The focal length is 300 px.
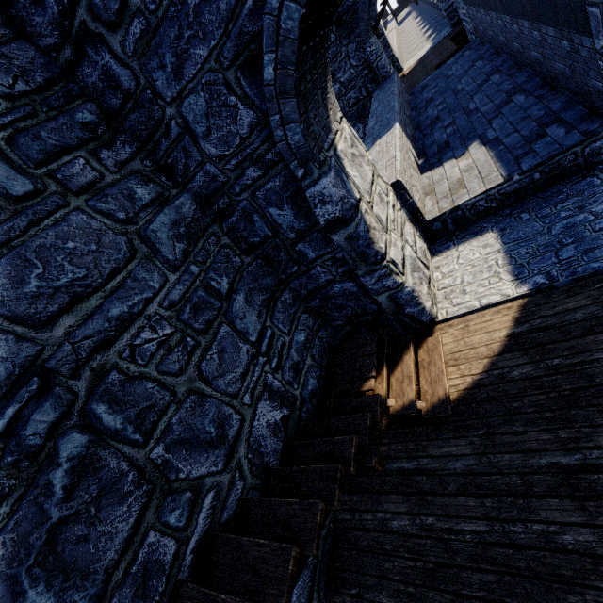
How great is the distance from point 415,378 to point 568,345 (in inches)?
67.5

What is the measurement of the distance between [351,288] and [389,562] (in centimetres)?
319

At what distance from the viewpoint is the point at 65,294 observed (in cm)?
248

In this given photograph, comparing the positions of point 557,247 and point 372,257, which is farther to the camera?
point 557,247

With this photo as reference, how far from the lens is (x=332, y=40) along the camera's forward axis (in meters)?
11.6

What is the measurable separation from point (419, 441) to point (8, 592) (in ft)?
12.0

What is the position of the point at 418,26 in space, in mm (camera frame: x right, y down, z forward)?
(10201, -23884, 26219)

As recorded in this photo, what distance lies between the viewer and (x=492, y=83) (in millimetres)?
7566

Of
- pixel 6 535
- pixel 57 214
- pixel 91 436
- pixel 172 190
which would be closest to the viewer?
pixel 6 535

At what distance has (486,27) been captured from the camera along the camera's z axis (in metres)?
8.75

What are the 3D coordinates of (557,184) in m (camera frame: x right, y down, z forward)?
(3.99, -1.83, 4.71)

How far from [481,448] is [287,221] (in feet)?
11.1

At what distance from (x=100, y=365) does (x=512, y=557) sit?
3781 mm

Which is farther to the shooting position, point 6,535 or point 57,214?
point 57,214

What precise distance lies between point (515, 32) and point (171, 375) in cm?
936

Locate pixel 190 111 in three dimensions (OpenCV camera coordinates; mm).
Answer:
(-1173, -2012, 3195)

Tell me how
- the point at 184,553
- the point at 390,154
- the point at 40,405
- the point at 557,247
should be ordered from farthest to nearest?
1. the point at 390,154
2. the point at 557,247
3. the point at 184,553
4. the point at 40,405

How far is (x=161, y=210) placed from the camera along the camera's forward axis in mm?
3480

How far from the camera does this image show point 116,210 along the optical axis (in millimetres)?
3070

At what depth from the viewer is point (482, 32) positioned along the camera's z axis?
9523 millimetres

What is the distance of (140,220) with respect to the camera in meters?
3.23

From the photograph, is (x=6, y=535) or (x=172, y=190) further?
(x=172, y=190)

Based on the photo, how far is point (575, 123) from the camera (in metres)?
4.63
